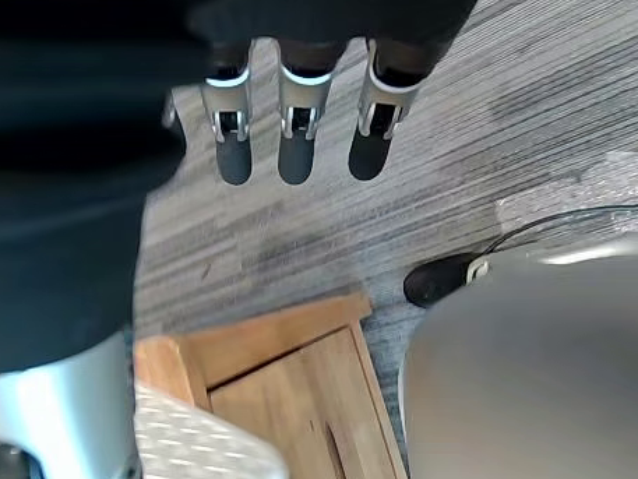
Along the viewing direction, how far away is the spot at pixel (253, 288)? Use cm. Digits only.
78.9
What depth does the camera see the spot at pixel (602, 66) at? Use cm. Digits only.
62.1
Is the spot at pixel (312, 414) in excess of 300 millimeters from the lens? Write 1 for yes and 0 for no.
1
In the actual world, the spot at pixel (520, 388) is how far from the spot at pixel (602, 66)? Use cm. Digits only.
62.9
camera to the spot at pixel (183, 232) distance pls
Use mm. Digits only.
859
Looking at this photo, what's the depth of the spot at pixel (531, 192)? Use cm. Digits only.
63.9
